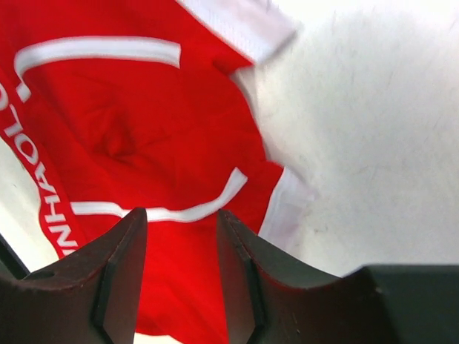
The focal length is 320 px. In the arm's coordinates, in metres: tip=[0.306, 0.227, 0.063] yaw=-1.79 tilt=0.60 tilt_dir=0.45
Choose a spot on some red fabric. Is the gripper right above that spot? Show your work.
Red fabric: pixel (139, 127)
Going straight down, the gripper lands at: (213, 178)
Gap right in the image ~ -0.046 m
Gap up in the image ~ 0.027 m
Image right, in the arm's axes = (cos(yaw), sin(yaw)) = (cos(-1.79), sin(-1.79)) = (-0.217, -0.976)
Image up, in the arm's axes = (-sin(yaw), cos(yaw)) = (0.976, -0.217)
Move = gap right * image right + gap up * image up = -0.046 * (-0.217, -0.976) + 0.027 * (0.976, -0.217) = (0.036, 0.039) m
Target = tip + move = (0.306, 0.227) + (0.036, 0.039) = (0.342, 0.266) m
Distance to move = sqrt(0.036**2 + 0.039**2) = 0.053 m
Lined up (within 0.02 m)? 0.053 >= 0.02, so no
